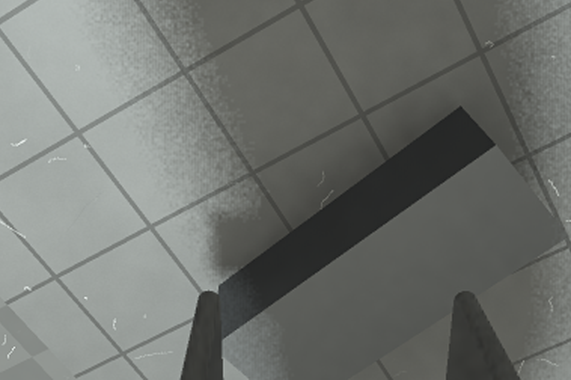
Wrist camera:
distance camera to the block ... 19.1 cm.
offset from gripper axis to the spot at (440,140) ... Right 4.6 cm / up 0.1 cm.
the spot at (440,140) offset from fingertips along pointing direction ... 10.1 cm.
the block side relative to gripper (left/right) ... Right.
